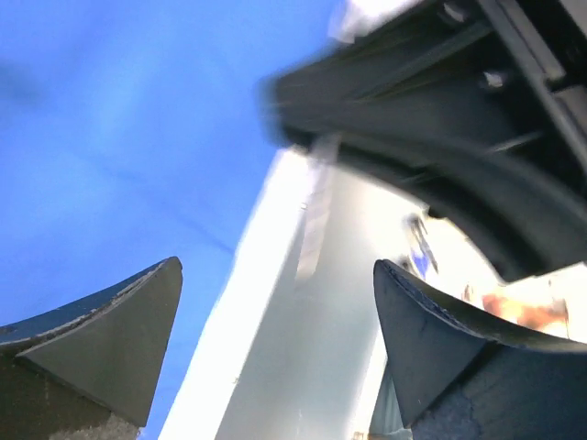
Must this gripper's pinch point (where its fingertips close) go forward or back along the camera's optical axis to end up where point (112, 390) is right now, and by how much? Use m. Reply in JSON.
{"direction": "back", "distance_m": 0.058}

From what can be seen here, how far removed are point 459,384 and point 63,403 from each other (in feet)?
0.267

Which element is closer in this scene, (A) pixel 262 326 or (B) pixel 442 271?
(A) pixel 262 326

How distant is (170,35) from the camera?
1.043ft

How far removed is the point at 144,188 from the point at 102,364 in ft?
0.813

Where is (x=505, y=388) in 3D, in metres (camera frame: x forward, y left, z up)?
(0.058, -0.035, -0.027)

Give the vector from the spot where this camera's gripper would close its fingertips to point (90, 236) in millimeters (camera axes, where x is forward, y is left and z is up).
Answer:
(127, 151, 7)

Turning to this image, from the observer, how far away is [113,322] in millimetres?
92

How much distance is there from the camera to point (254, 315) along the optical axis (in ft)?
1.472

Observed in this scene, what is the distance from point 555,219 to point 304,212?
1.382 ft

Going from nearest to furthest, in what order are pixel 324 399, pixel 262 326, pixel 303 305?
pixel 262 326 → pixel 303 305 → pixel 324 399

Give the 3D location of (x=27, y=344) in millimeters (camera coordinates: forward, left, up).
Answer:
(63, 47, -21)

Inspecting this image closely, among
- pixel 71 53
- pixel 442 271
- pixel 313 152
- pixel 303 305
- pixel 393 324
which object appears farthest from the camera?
pixel 442 271

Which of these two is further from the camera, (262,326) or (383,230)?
(383,230)

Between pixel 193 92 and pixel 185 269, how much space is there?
0.561 ft

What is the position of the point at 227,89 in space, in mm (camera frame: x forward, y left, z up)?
(378, 68, 142)

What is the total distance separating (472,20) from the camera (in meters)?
0.116

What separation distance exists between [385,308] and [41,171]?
0.246 meters

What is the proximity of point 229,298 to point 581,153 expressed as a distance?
14.32 inches

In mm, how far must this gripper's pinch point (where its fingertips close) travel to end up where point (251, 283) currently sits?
297

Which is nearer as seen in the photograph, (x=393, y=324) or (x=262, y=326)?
(x=393, y=324)

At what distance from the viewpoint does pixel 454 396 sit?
3.03 inches

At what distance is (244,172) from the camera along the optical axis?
0.409 m

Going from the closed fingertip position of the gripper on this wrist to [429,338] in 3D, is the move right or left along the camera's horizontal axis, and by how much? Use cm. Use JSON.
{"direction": "right", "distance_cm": 4.0}

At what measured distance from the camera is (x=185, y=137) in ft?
1.120

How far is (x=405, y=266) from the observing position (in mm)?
864

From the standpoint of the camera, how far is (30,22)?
0.773 ft
